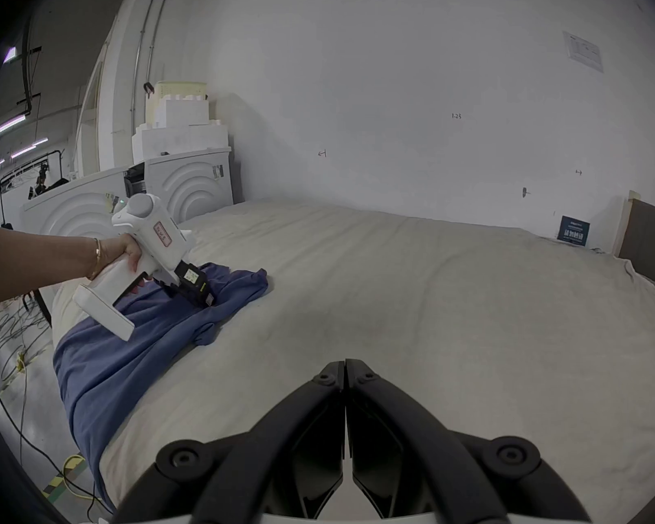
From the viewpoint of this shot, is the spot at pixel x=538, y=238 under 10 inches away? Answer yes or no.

no

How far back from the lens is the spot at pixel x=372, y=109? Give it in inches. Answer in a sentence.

The estimated depth of the spot at pixel x=372, y=109 from the camera is 35.6 inches.

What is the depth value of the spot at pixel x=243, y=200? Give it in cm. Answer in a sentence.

Measured from the camera, the spot at pixel x=243, y=200 is 150.6 centimeters away.

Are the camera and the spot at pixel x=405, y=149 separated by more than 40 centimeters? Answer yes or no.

yes

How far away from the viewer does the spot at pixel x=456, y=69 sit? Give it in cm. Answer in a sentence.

The depth of the spot at pixel x=456, y=69 is 64.7 centimeters.

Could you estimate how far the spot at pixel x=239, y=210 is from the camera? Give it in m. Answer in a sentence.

From the viewpoint of this photo, the spot at pixel x=239, y=210 is 1.067 meters away.

